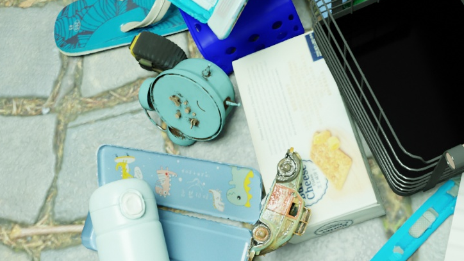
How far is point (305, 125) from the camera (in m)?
0.594
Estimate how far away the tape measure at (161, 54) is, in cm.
69.8
